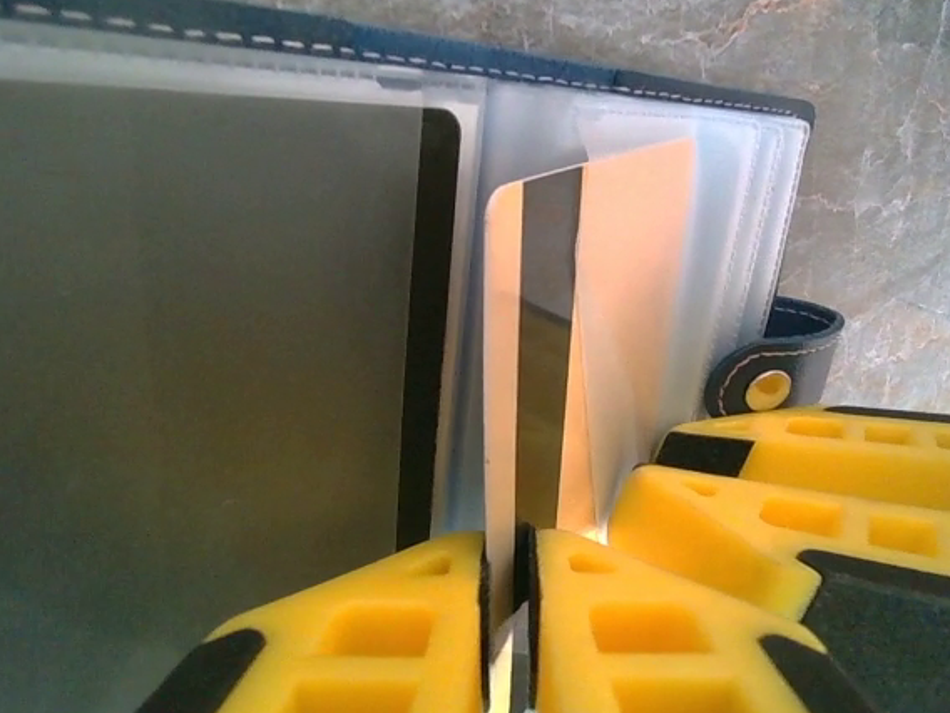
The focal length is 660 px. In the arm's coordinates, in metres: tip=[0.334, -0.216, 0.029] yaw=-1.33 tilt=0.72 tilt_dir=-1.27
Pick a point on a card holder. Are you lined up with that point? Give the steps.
Card holder: pixel (392, 49)
Spot straight below the gripper: (454, 516)
Gap right in the picture ≈ -0.003 m
Gap up in the picture ≈ 0.068 m
Picture right, in the arm's axes = (cos(yaw), sin(yaw)) = (cos(-1.33), sin(-1.33)) = (0.238, -0.971)
Picture up, in the arm's axes = (-sin(yaw), cos(yaw)) = (0.971, 0.238)
Move = gap right * picture right + gap up * picture up = -0.003 * (0.238, -0.971) + 0.068 * (0.971, 0.238) = (0.065, 0.019) m
New position = tip + move = (0.334, -0.216) + (0.065, 0.019) = (0.399, -0.197) m
Distance to move = sqrt(0.065^2 + 0.019^2) = 0.068 m
Lined up (within 0.02 m)? 0.068 >= 0.02, so no
